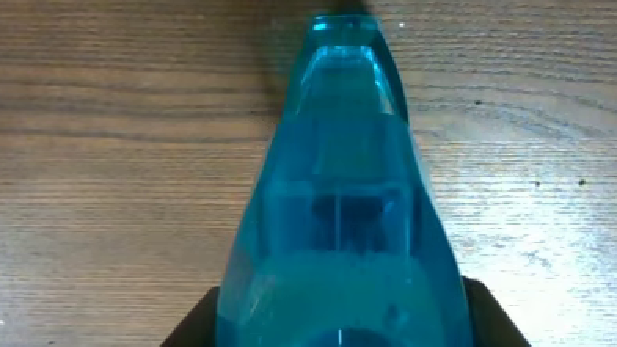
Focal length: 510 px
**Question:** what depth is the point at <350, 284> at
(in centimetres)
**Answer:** 6.5 centimetres

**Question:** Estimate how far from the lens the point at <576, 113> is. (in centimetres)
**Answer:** 19.0 centimetres

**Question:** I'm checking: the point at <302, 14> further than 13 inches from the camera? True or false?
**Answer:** false

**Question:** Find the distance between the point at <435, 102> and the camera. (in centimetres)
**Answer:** 19.0 centimetres

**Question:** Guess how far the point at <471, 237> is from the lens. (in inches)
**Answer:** 8.5 inches

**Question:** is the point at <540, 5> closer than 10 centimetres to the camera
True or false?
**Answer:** false

